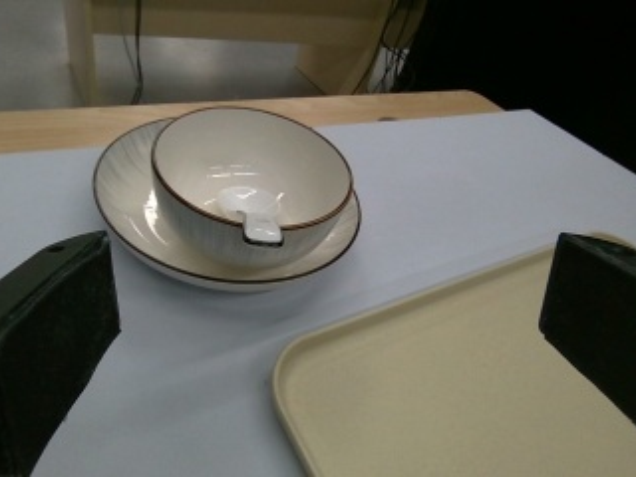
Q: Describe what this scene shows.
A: A bowl with a white spoon in it sits on a plate, and both dishes have dark brown rims. They are on a table with a pale covering, with a cream tray to the lower right. Black gripper fingers show at the left and right edges, and wooden furniture and cables are in the background.
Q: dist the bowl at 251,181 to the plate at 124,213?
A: 85 mm
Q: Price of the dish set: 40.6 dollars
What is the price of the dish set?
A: 40.6 dollars
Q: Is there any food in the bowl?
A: No, just a spoon.
